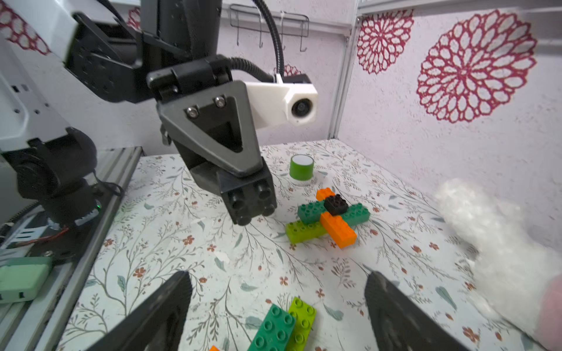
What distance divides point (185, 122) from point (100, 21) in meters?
0.165

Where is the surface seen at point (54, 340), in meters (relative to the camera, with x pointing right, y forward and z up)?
(-0.254, 0.223, -0.179)

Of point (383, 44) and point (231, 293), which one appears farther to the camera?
point (383, 44)

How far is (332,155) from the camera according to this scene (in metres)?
0.692

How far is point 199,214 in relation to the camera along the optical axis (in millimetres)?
405

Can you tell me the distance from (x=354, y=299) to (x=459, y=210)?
220 millimetres

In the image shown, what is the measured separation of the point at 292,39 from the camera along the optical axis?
2.113 ft

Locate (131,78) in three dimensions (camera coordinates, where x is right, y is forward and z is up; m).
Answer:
(-0.145, 0.193, 0.086)

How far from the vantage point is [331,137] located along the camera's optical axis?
883 millimetres

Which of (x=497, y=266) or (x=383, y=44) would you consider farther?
(x=383, y=44)

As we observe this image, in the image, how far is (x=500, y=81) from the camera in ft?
1.304

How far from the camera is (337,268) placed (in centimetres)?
32.8

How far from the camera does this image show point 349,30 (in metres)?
0.693

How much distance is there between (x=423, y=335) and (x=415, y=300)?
312mm

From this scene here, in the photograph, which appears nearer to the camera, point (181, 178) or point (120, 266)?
point (120, 266)

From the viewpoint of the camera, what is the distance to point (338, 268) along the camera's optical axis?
1.070ft

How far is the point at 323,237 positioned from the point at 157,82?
13.65 inches
